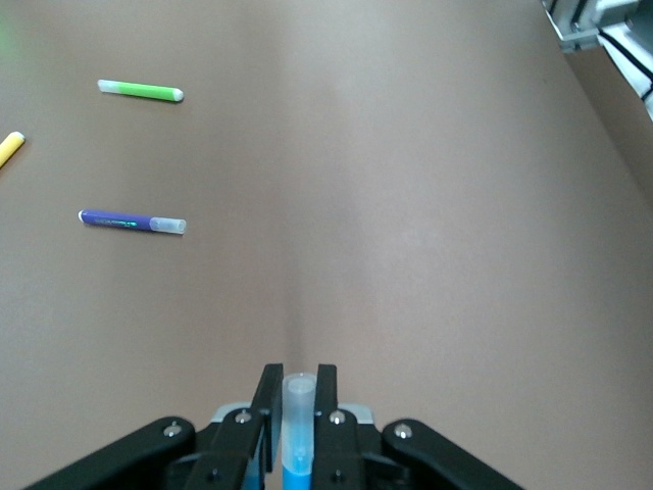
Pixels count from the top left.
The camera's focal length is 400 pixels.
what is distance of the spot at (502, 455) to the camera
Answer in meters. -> ~0.290 m
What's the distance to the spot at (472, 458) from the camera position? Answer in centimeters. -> ~10.0 cm
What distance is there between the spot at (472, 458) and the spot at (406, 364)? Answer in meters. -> ~0.235 m
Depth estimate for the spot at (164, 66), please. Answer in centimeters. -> ~54.2 cm
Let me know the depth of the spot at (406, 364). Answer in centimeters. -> ~32.9 cm
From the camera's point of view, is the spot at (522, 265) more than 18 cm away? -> yes
